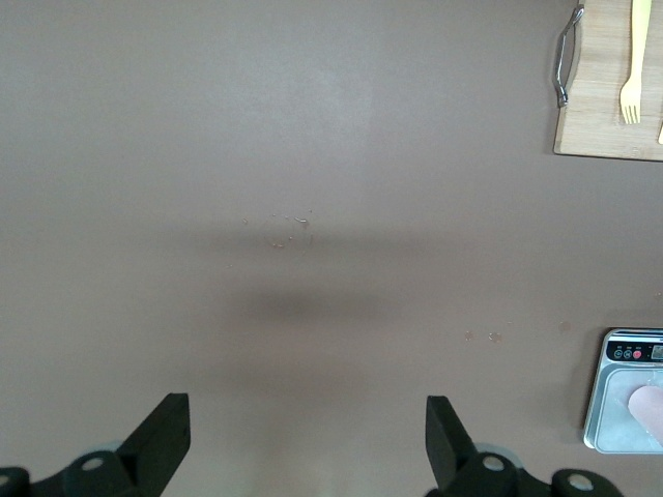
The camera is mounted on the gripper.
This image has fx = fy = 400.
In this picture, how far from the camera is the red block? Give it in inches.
Can't see any red block.
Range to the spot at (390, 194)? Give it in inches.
21.4
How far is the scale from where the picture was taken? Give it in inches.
23.4
